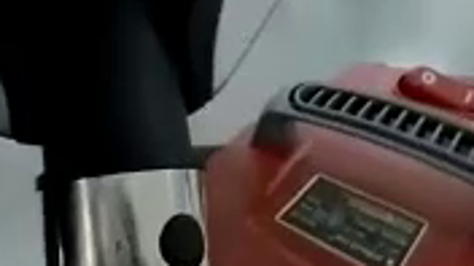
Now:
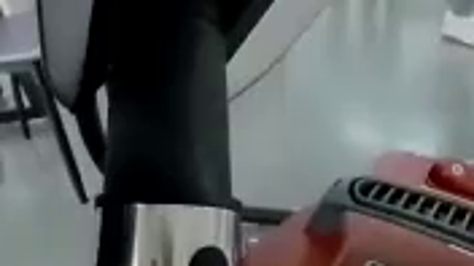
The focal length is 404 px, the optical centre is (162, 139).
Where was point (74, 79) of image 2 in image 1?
moved
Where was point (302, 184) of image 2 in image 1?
hidden
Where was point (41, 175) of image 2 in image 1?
hidden
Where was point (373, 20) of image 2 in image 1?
out of view
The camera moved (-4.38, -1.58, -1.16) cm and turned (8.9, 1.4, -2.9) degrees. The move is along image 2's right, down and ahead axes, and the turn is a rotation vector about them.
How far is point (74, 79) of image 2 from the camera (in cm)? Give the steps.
In image 1: it moved, so can't triangulate
Depth ≈ 11.5 cm
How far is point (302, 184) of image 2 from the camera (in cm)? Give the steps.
In image 1: hidden, so can't triangulate
Depth ≈ 104.7 cm
